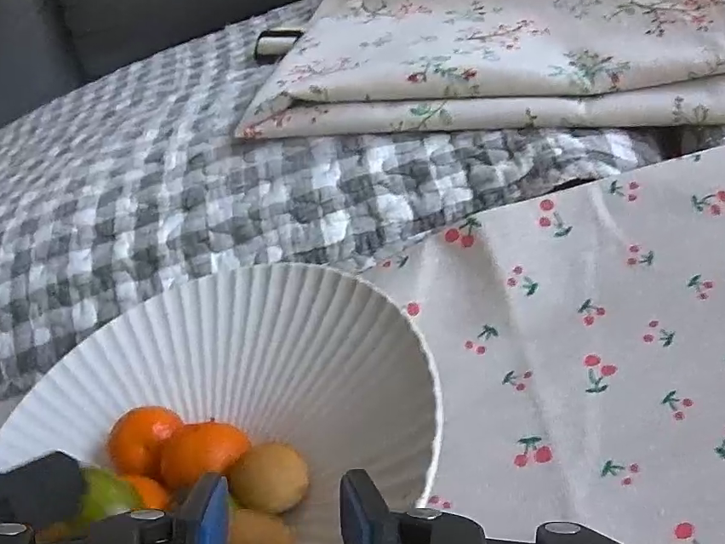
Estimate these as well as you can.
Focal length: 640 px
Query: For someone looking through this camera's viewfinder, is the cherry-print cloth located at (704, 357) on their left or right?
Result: Right
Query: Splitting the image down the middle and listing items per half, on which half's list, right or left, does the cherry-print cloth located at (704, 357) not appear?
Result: Left
